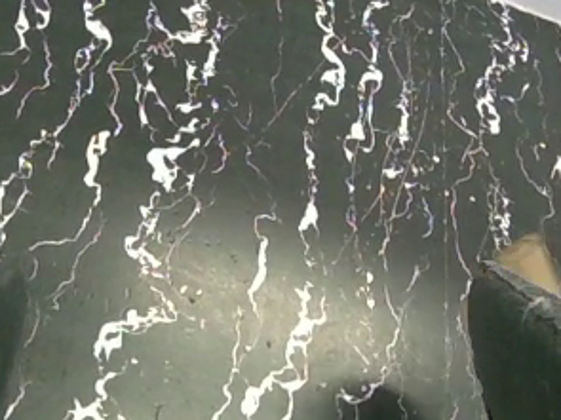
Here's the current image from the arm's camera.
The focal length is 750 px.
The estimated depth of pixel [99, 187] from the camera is 554mm.
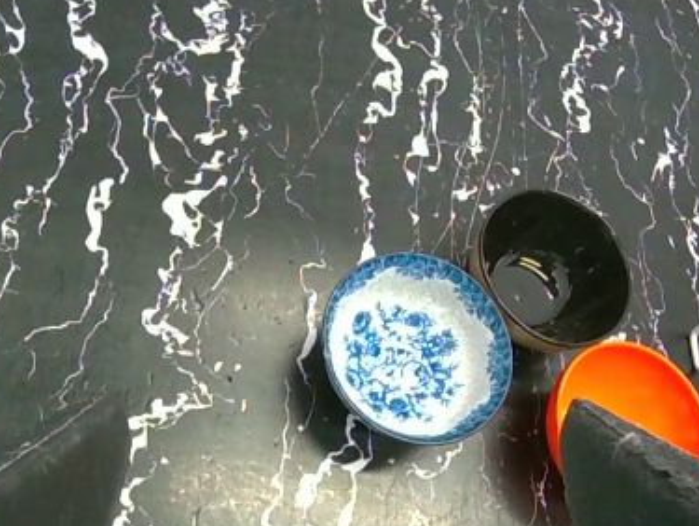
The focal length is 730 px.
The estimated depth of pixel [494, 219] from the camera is 481mm.
